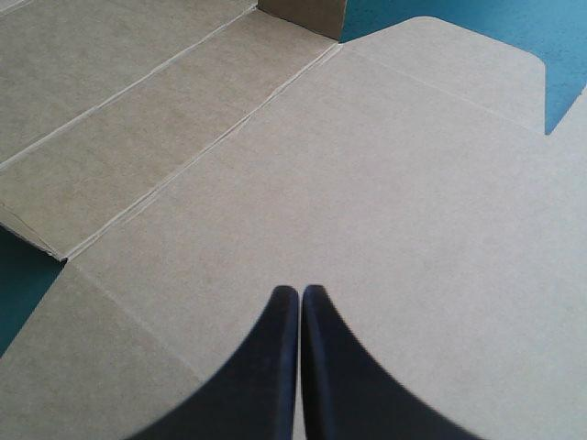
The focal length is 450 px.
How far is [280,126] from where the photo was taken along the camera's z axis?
1.121 ft

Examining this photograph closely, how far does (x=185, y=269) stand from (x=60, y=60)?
9.50 inches

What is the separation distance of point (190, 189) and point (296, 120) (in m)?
0.10

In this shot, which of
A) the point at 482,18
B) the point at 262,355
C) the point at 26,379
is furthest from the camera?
the point at 482,18

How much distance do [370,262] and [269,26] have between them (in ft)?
0.85

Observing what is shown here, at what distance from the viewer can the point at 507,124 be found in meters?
0.35

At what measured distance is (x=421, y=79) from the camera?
0.38 metres

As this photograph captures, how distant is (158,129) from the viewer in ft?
1.11

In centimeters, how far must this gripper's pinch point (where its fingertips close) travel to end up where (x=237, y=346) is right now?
12.9

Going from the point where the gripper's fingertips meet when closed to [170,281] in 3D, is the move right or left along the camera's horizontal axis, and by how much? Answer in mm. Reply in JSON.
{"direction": "left", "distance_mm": 71}

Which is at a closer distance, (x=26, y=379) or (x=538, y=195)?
(x=26, y=379)

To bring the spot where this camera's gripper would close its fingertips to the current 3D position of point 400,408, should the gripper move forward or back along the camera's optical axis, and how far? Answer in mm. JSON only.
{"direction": "back", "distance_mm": 55}

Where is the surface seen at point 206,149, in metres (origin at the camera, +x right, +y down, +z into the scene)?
(-0.061, -0.035, 0.325)

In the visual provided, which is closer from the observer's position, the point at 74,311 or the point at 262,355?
the point at 262,355

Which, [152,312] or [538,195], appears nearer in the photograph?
[152,312]

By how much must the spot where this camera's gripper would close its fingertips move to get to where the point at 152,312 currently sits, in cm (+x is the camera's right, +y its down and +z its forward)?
(-7.8, 3.0, 12.7)

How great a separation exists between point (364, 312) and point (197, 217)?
0.387 feet

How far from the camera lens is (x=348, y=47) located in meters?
0.40

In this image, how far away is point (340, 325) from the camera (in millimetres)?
96

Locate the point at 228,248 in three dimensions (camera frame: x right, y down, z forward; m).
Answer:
(-0.038, 0.030, 0.274)

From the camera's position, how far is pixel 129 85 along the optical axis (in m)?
0.37

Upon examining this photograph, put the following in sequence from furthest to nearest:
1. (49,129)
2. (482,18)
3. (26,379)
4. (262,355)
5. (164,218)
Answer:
(482,18), (49,129), (164,218), (26,379), (262,355)

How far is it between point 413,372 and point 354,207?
0.11 metres

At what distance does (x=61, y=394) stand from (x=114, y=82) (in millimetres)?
243

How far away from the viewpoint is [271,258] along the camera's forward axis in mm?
271

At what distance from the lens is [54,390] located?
0.22 m

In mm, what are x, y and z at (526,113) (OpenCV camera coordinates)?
(182, -66, 355)
